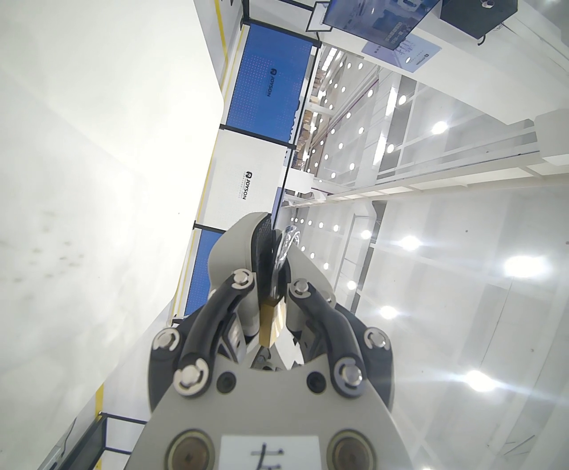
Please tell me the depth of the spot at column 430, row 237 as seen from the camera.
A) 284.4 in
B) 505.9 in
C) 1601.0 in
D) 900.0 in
A) 284.4 in
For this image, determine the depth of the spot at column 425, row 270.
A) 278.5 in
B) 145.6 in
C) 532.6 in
A) 278.5 in
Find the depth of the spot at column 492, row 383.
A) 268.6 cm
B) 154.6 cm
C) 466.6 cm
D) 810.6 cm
C) 466.6 cm
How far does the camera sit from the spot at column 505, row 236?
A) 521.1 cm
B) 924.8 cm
A) 521.1 cm
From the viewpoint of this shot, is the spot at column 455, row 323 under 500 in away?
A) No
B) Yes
B) Yes
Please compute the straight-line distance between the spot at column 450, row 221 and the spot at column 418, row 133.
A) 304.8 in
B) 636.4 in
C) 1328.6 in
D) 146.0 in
D) 146.0 in
